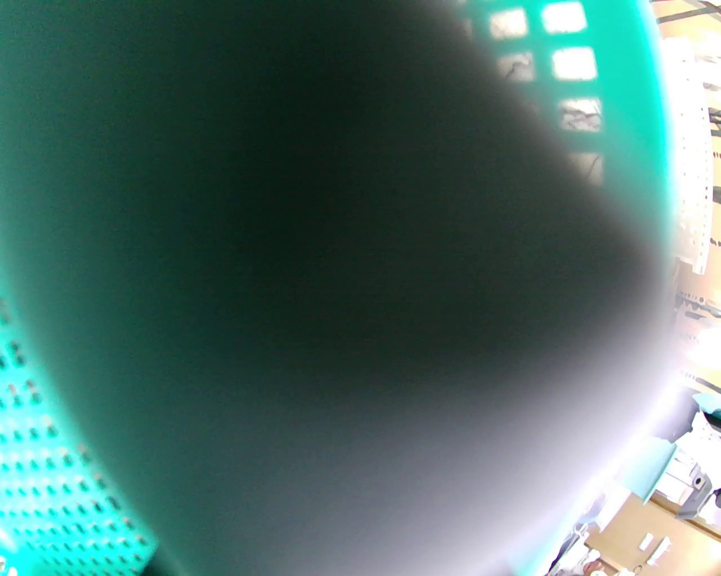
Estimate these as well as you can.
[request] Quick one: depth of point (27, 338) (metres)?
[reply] Close to 0.091 metres.
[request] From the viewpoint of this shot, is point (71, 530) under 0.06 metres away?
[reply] No.
